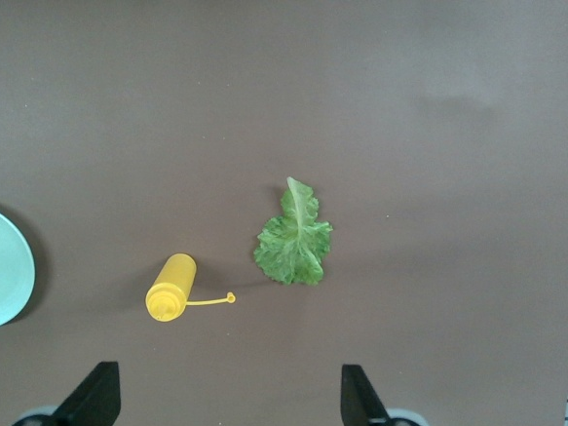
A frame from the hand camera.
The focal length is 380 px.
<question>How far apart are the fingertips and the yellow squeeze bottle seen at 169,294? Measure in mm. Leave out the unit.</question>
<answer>262</answer>
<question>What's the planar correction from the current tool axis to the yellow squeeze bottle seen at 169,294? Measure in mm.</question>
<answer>84 to the left and 34 down</answer>
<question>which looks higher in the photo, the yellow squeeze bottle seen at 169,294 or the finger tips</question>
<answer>the yellow squeeze bottle seen at 169,294</answer>
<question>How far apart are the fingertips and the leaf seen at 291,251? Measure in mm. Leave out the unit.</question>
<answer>416</answer>
